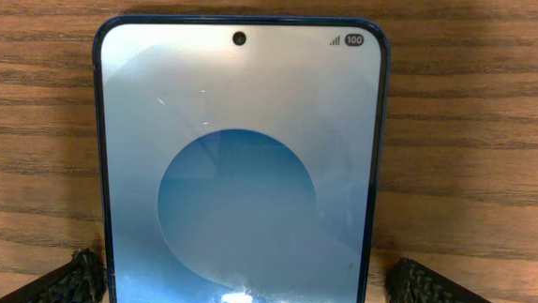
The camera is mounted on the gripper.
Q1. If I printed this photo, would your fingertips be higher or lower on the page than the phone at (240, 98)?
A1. The fingertips are lower in the photo.

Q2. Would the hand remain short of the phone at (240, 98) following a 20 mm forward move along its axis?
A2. no

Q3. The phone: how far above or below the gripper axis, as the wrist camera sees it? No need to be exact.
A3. That's 54 mm up, gripper frame.

